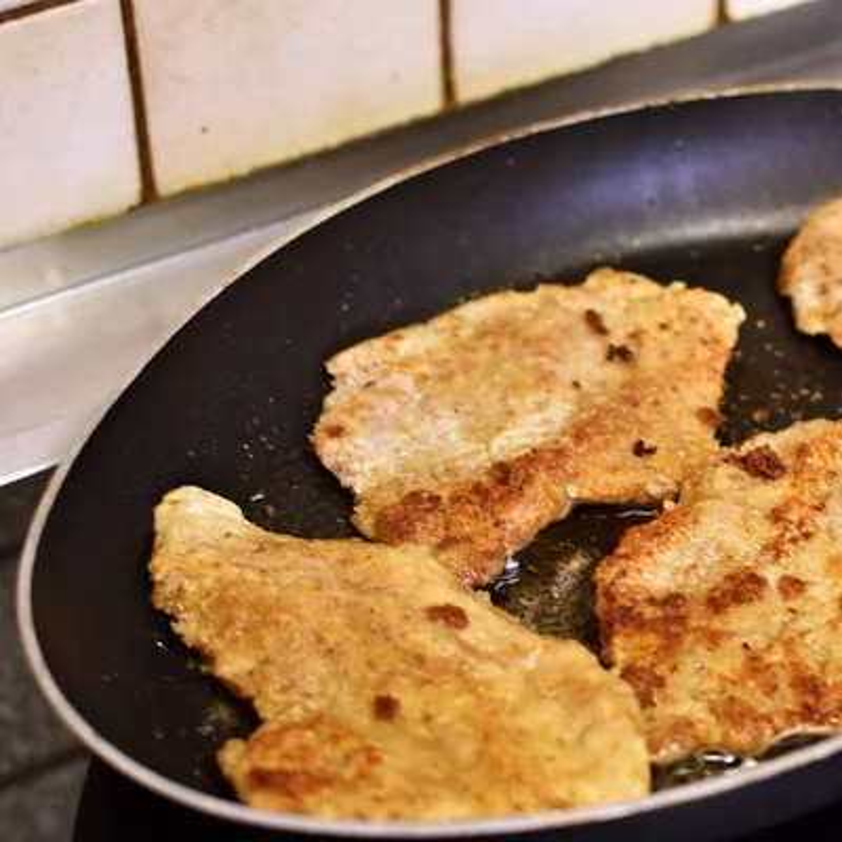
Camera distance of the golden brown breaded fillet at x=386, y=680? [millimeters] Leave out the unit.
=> 521
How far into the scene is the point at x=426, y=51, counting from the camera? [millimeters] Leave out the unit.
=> 662
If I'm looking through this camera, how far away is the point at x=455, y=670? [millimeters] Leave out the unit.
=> 524
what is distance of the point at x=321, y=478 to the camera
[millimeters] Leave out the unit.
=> 597
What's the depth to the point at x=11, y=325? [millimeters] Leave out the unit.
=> 635
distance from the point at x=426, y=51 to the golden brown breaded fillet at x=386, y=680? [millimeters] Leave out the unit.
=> 213
